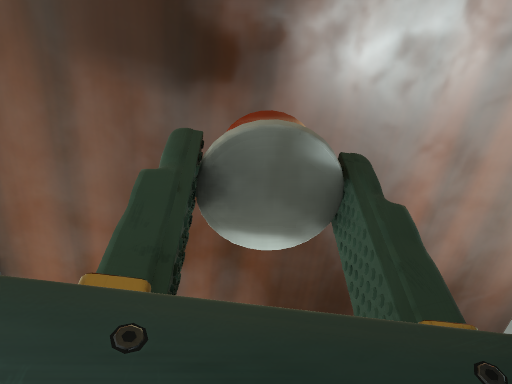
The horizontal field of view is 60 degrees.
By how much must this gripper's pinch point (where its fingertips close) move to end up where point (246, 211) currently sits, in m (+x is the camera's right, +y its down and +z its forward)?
(-0.007, 0.015, -0.013)

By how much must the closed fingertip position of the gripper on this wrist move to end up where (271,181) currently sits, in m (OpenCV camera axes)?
(0.001, 0.006, -0.019)

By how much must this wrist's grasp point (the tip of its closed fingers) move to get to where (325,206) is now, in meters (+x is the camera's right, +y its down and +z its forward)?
(0.018, 0.013, -0.014)

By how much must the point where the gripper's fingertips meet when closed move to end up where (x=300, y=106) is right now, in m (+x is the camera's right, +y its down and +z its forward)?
(0.019, -0.035, 0.076)

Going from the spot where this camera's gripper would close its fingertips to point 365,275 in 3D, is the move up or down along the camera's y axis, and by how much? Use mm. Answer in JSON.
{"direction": "down", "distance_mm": 29}

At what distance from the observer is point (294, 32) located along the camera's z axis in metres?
0.209

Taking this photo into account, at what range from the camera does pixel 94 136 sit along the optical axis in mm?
237

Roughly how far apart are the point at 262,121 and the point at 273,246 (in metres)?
0.043

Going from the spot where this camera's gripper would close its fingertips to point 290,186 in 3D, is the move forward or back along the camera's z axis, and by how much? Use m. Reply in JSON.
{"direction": "back", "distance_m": 0.018}

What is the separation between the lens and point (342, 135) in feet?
0.780

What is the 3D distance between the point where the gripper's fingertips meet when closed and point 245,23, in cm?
8.8

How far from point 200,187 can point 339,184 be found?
4.2 centimetres

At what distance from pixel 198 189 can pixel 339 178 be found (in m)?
0.043

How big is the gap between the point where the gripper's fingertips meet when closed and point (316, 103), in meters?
0.088

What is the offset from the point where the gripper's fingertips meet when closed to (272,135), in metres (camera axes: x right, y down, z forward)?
(0.001, -0.007, -0.027)

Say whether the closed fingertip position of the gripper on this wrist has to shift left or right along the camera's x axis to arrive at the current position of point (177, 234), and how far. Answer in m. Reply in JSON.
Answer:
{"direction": "left", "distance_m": 0.021}

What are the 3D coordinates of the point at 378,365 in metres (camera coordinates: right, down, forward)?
(0.017, 0.024, 0.061)

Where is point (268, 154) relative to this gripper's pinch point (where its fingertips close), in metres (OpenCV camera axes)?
(0.000, -0.002, -0.024)

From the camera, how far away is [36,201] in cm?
25.9

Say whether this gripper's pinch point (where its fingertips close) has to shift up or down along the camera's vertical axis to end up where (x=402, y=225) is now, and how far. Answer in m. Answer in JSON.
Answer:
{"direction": "down", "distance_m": 0.017}
